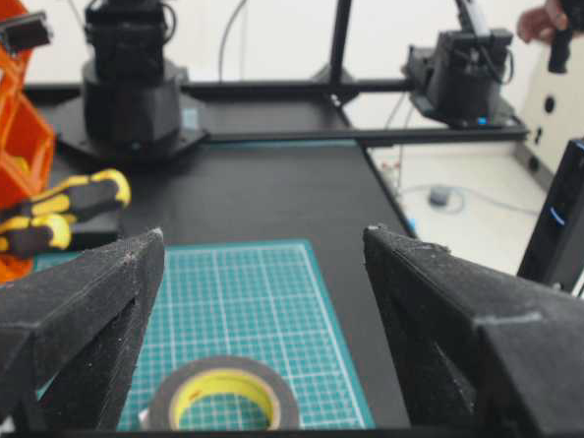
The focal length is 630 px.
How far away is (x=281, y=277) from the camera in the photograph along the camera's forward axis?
0.65m

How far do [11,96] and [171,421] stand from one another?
0.850 feet

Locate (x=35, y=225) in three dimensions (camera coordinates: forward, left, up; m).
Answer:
(0.398, 0.165, -0.004)

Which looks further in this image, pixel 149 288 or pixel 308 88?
pixel 308 88

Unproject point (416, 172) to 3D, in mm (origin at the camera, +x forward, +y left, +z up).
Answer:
(2217, -439, 163)

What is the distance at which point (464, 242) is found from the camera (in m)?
1.92

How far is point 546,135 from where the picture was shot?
6.997ft

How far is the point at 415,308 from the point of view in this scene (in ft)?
0.41

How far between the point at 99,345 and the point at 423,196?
203.1 centimetres

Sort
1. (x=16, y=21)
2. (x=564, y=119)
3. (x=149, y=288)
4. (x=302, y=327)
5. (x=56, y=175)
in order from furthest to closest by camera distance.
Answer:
(x=564, y=119) → (x=56, y=175) → (x=302, y=327) → (x=16, y=21) → (x=149, y=288)

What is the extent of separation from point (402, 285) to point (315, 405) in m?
0.42

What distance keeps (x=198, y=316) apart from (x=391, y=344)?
0.47m

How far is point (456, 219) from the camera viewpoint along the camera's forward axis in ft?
6.61

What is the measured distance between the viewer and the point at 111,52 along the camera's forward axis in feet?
2.48

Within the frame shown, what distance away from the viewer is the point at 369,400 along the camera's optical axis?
1.759 ft

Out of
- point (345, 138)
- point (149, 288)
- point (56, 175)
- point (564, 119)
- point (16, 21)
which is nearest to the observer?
point (149, 288)

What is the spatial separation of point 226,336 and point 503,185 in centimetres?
182.3

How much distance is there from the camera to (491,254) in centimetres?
188.9

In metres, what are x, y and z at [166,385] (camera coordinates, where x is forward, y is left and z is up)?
(0.498, 0.100, -0.133)

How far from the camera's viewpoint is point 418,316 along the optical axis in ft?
0.41

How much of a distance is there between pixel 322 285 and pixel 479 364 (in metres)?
0.55

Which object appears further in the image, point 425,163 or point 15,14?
point 425,163

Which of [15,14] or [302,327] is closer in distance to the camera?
[15,14]
